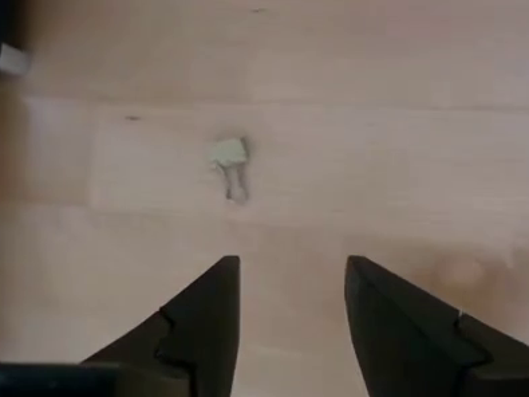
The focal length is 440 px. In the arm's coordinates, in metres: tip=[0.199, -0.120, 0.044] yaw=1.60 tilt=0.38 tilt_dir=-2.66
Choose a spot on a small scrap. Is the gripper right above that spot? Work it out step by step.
Small scrap: at (229, 160)
Where the gripper would land: (294, 245)
Error right in the picture ~ -0.026 m
Error up in the picture ~ 0.034 m
Picture right, in the arm's axes = (cos(yaw), sin(yaw)) = (cos(1.60), sin(1.60)) = (-0.029, 1.000)
Picture up, in the arm's axes = (-sin(yaw), cos(yaw)) = (-1.000, -0.029)
Move = error right * picture right + error up * picture up = -0.026 * (-0.029, 1.000) + 0.034 * (-1.000, -0.029) = (-0.033, -0.027) m
Target = tip + move = (0.199, -0.120) + (-0.033, -0.027) = (0.166, -0.147) m
Distance to move = sqrt((-0.033)**2 + (-0.027)**2) = 0.043 m
Lined up (within 0.02 m)? 0.043 >= 0.02, so no
